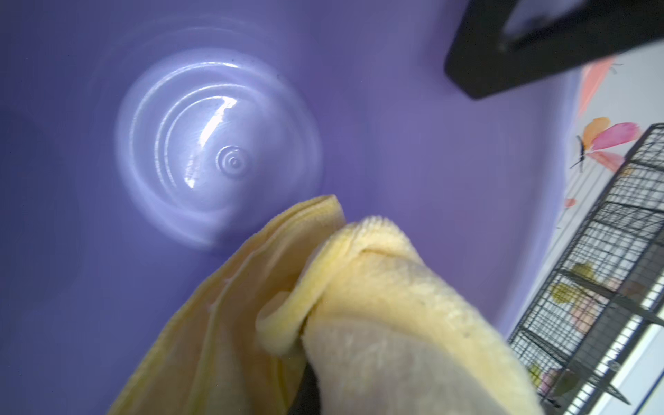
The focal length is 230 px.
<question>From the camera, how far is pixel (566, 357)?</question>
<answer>41.8 cm from the camera.</answer>
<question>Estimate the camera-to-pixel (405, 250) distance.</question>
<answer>About 7.4 cm.</answer>
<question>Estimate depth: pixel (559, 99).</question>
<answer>I'd say 6.6 cm.</answer>
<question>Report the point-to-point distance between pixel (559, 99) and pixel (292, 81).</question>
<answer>Around 12.4 cm, point to point.</answer>
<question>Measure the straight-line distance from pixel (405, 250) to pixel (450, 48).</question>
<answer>It comes to 5.8 cm.</answer>
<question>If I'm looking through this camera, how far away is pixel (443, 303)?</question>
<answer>Depth: 6.2 cm.</answer>
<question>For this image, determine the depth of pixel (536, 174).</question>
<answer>It's about 7.6 cm away.</answer>
